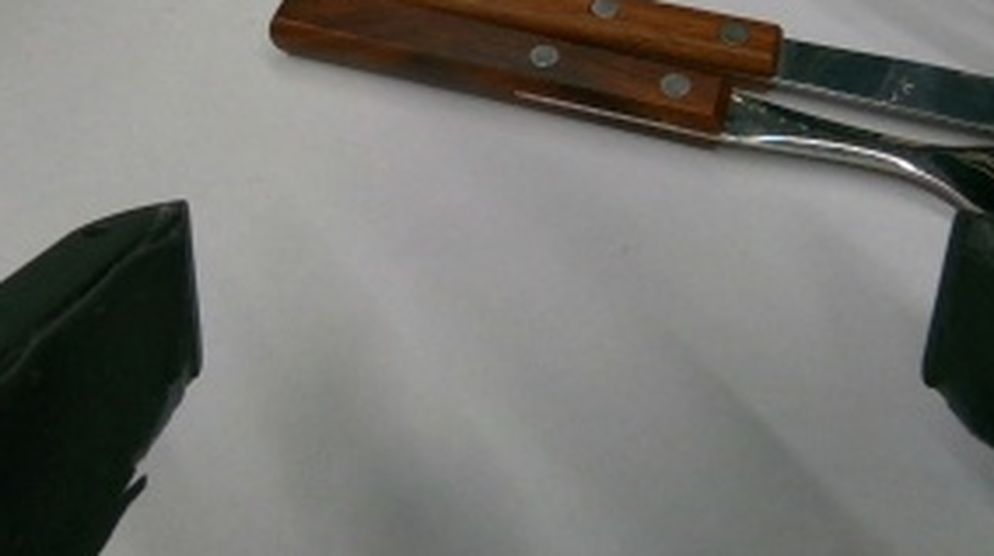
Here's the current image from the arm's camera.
I need the width of the darker handle seen at column 341, row 26. Measure in centimetres. 1.4 centimetres
What is the longest measurement of the darker handle seen at column 341, row 26? Measure in centimetres. 9.4 centimetres
